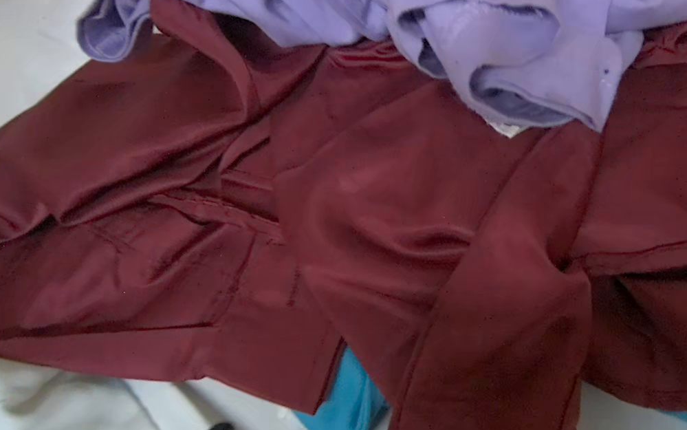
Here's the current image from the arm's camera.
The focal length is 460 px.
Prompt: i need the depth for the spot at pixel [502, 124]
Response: 17.6cm.

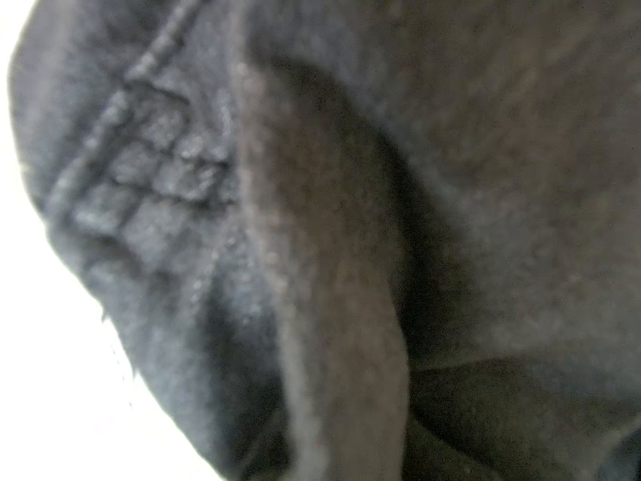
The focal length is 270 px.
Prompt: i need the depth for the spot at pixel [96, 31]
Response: 5.1cm.

